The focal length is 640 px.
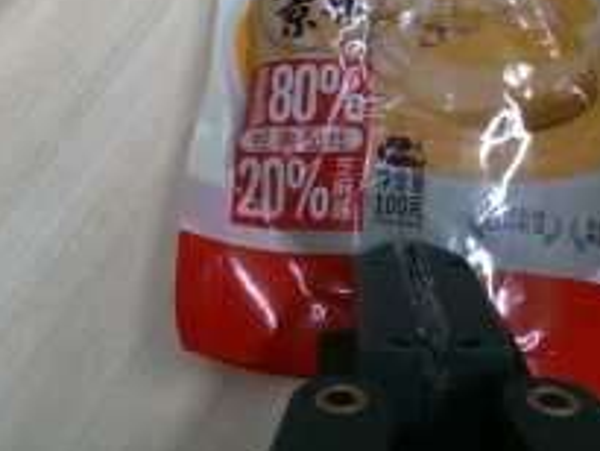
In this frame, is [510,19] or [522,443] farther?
[510,19]

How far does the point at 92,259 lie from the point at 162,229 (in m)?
0.013

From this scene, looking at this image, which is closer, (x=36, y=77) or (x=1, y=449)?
(x=1, y=449)

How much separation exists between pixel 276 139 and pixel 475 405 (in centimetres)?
5.8

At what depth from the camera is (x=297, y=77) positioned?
0.368 feet

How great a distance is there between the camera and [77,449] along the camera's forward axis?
105 mm

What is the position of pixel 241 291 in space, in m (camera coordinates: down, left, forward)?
(0.011, 0.010, 0.108)

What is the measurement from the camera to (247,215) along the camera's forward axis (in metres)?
0.111

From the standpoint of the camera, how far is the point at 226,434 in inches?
4.21

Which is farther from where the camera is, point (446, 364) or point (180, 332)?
point (180, 332)

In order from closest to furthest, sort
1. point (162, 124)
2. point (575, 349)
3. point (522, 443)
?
point (522, 443) → point (575, 349) → point (162, 124)

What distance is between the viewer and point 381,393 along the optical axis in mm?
69

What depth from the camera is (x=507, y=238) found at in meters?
0.096

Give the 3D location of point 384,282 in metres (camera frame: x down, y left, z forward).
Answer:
(0.008, -0.012, 0.085)

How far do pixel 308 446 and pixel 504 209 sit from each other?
5.7cm

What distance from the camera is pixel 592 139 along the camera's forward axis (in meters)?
0.111

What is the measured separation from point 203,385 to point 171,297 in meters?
0.016

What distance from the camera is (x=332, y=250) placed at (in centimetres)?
9.8

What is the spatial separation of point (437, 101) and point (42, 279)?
0.075m

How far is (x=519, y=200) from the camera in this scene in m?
0.106

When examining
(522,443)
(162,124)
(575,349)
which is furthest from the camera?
(162,124)

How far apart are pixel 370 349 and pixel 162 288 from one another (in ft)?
0.171

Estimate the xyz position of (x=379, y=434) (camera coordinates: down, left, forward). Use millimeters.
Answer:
(21, -8, 63)
